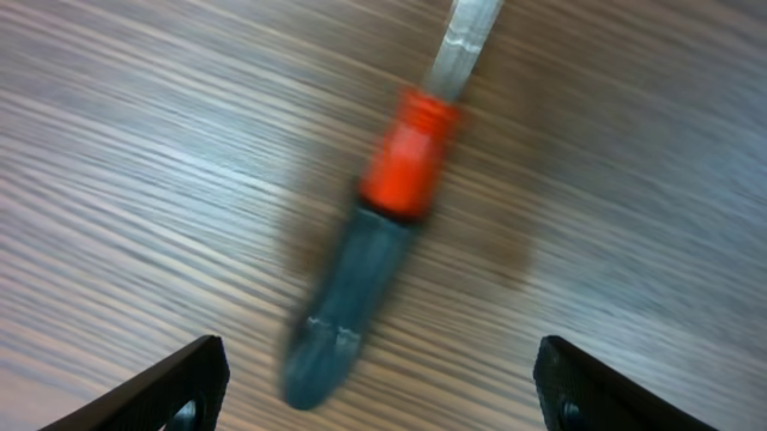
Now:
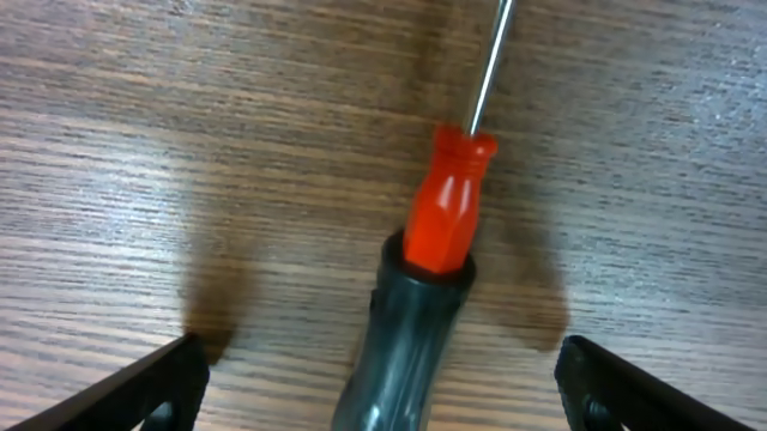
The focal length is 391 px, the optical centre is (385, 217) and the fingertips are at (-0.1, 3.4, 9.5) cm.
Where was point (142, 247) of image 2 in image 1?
[154, 141]
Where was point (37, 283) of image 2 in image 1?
[66, 153]
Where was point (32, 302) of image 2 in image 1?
[59, 169]
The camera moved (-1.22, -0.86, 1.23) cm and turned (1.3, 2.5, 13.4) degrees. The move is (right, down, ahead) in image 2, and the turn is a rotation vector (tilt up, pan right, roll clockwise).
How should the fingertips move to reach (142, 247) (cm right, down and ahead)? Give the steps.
In image 1: (154, 141)
Lens distortion: small
With the camera's turn undone = (154, 141) rotated by (-1.3, -2.5, -13.4) degrees = (120, 207)
Parallax in y = 207 - 247 = -40 px
Pixels from centre = 207 - 217 = -10 px
Depth = (focal length * move down - pixels from centre * move ahead) / parallax = (391 * (-0.86) - (-10) * 1.23) / (-40) = (-336.26 - (-12.3)) / (-40) = -323.96 / (-40) = 8.1 cm
Right of the camera = (x - centre x) * depth / focal length = (142 - 385) * 8.1 / 391 = -5.0 cm
Down from the camera = (y - centre y) * depth / focal length = (247 - 217) * 8.1 / 391 = 0.6 cm
From the fingertips = (right, down, depth) - fingertips = (-5.0, 0.6, 8.1) - (-0.1, 3.4, 9.5) = (-4.9, -2.8, -1.4) cm
Between the fingers? no
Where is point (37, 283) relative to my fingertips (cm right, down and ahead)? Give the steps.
In image 1: (66, 153)
Lens distortion: small
With the camera's turn undone = (66, 153) rotated by (-1.3, -2.5, -13.4) degrees = (32, 240)
Parallax in y = 240 - 283 = -43 px
Pixels from centre = 240 - 217 = 23 px
Depth = (focal length * move down - pixels from centre * move ahead) / parallax = (391 * (-0.86) - 23 * 1.23) / (-43) = (-336.26 - 28.29) / (-43) = -364.55 / (-43) = 8.5 cm
Right of the camera = (x - centre x) * depth / focal length = (37 - 385) * 8.5 / 391 = -7.6 cm
Down from the camera = (y - centre y) * depth / focal length = (283 - 217) * 8.5 / 391 = 1.4 cm
From the fingertips = (right, down, depth) - fingertips = (-7.6, 1.4, 8.5) - (-0.1, 3.4, 9.5) = (-7.5, -2.0, -1.0) cm
Between the fingers? no
